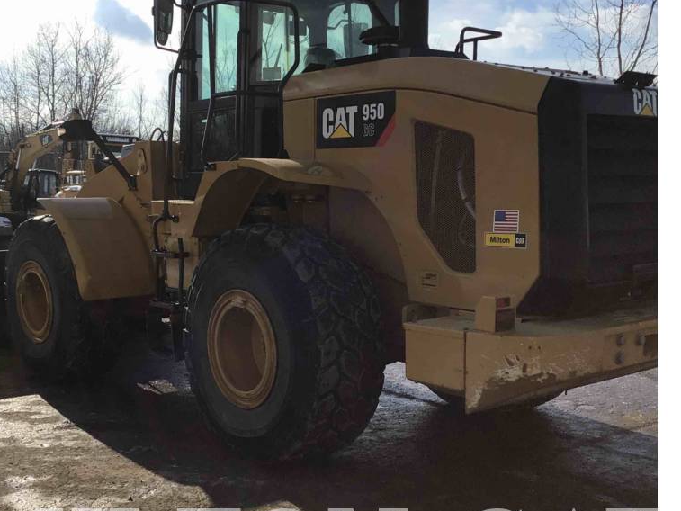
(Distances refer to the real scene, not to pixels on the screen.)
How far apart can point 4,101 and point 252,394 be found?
62.9 feet

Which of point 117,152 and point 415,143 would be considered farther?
point 117,152

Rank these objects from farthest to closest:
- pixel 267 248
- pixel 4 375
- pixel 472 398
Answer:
pixel 4 375 > pixel 267 248 > pixel 472 398

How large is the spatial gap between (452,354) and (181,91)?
10.1ft

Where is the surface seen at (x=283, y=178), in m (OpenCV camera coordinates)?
(-0.29, -0.39, 4.54)

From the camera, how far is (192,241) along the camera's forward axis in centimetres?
566

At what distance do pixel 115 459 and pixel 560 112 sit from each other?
2.81 meters

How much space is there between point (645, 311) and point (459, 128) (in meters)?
1.21

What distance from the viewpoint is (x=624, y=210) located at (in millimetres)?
4223

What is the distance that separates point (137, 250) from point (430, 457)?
2642 mm

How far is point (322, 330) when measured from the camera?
419cm

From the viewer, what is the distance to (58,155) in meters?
11.8

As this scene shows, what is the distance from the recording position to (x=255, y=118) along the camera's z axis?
551cm

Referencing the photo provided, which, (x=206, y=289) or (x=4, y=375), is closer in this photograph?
(x=206, y=289)

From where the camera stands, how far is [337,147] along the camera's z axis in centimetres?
476

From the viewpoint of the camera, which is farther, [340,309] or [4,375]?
[4,375]

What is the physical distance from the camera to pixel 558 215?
398cm

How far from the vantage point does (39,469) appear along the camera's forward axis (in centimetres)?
443

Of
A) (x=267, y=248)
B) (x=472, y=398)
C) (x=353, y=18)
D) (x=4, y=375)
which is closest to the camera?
(x=472, y=398)

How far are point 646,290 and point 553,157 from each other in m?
0.87

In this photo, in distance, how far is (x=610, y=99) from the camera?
13.5ft

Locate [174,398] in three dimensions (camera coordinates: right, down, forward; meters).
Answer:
(-1.15, 1.00, 6.10)

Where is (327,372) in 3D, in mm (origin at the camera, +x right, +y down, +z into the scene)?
(-59, 553, 4180)
